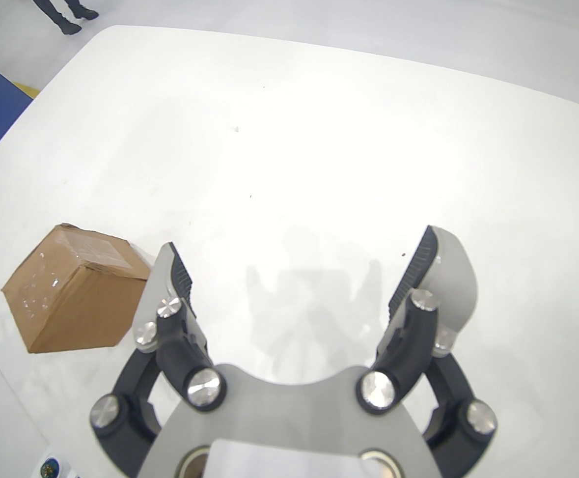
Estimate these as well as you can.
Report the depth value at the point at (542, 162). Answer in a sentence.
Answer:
The depth of the point at (542, 162) is 224 millimeters.
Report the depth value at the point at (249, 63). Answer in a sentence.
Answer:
The depth of the point at (249, 63) is 348 millimeters.
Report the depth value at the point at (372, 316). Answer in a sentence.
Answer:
The depth of the point at (372, 316) is 210 millimeters.
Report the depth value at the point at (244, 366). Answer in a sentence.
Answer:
The depth of the point at (244, 366) is 215 millimeters.
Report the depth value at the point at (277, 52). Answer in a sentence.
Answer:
The depth of the point at (277, 52) is 345 millimeters.
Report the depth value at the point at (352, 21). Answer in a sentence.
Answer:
The depth of the point at (352, 21) is 1333 millimeters.
